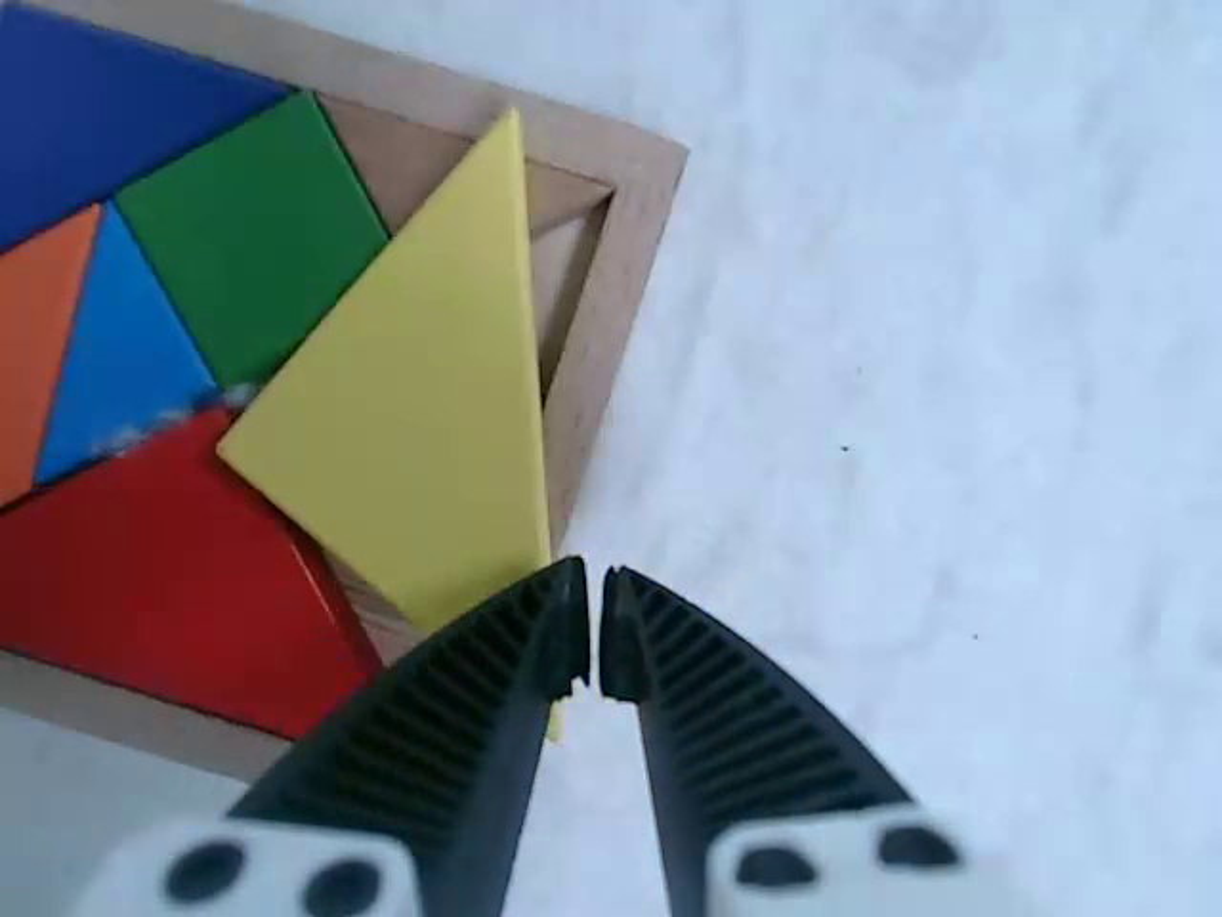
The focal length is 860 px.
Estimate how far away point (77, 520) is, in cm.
14.0
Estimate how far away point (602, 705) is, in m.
0.16
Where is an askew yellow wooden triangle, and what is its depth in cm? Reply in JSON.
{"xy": [392, 438], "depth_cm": 13.7}
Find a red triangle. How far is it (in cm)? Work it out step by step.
Pixel: (155, 577)
Opposite edges: (87, 472), (228, 718)
Apparent span = sqrt((228 - 87)^2 + (718 - 472)^2) = 284 px
Actual span ≈ 4.6 cm
Depth = focal length * actual span / apparent span = 860 * 4.6 / 284 = 13.9 cm
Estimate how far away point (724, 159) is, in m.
0.15
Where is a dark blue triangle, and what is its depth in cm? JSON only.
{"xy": [100, 106], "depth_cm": 13.6}
